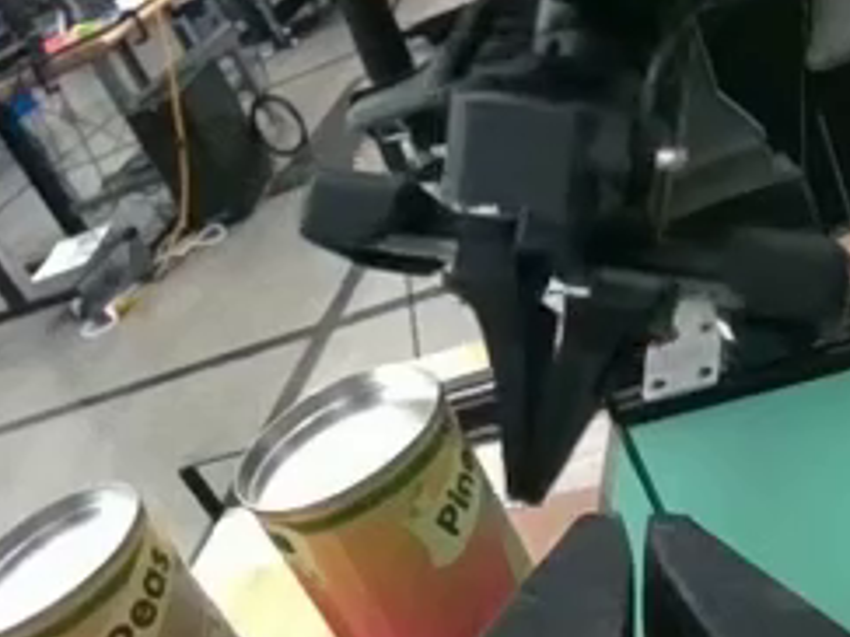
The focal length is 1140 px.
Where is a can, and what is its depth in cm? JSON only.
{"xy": [362, 481], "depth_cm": 33.8}
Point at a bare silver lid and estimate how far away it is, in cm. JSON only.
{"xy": [57, 547], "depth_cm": 35.6}
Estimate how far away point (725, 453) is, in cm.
66.5
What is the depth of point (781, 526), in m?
0.595
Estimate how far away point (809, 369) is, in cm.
69.1
